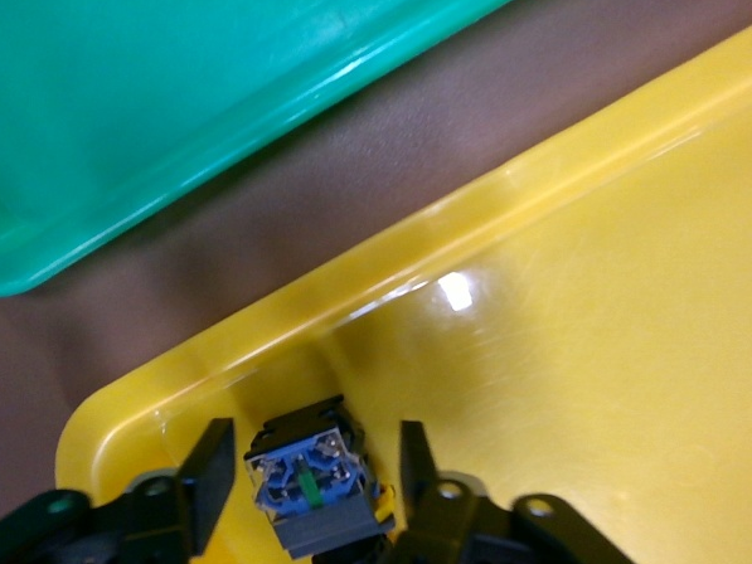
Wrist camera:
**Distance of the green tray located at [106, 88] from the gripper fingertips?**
14.2 cm

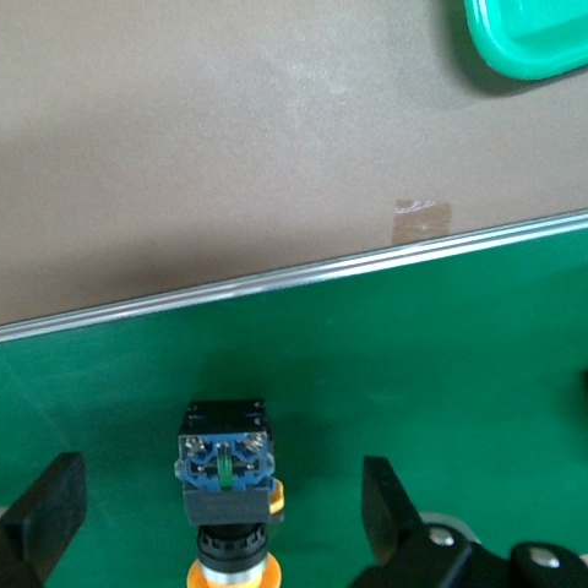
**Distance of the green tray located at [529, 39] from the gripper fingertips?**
22.8 cm

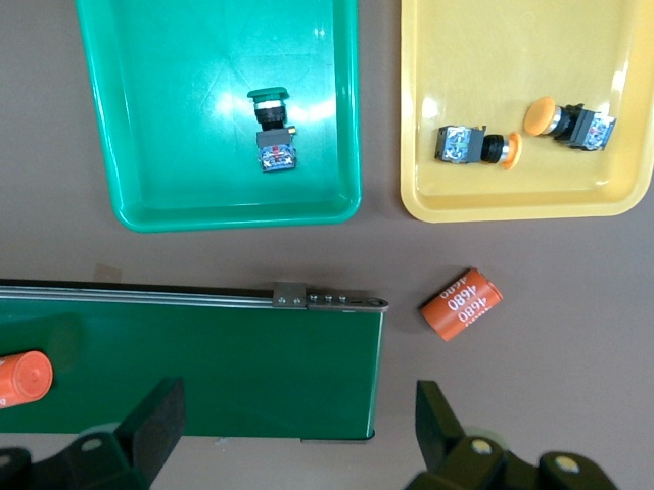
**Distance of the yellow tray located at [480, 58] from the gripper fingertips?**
38.0 cm

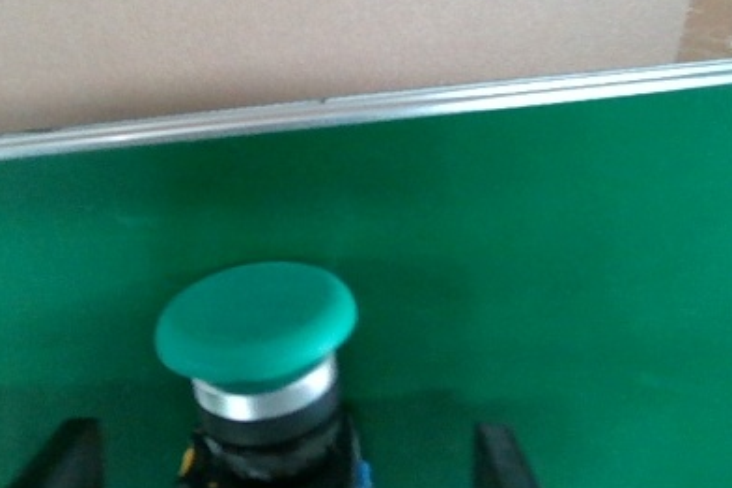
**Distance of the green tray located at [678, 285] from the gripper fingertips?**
9.3 cm

